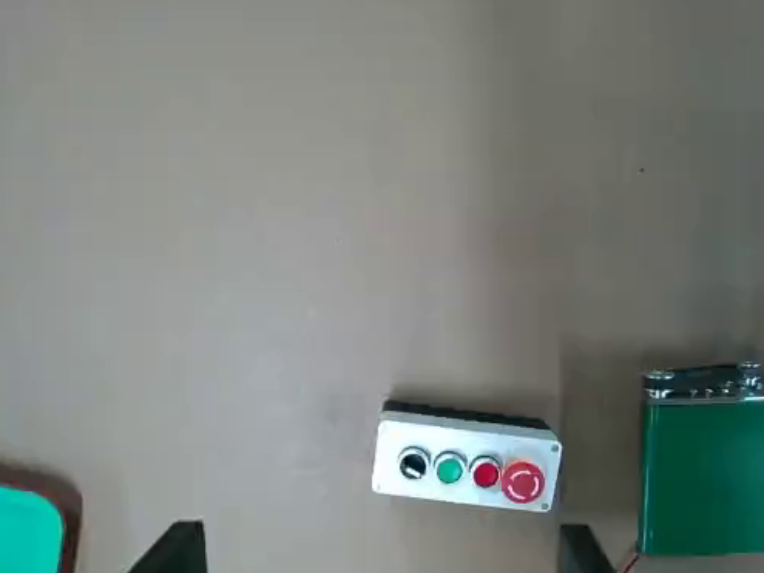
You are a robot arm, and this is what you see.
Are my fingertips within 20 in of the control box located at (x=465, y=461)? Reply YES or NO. YES
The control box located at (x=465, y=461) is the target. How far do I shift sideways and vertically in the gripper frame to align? right by 1.8 in, then down by 4.3 in
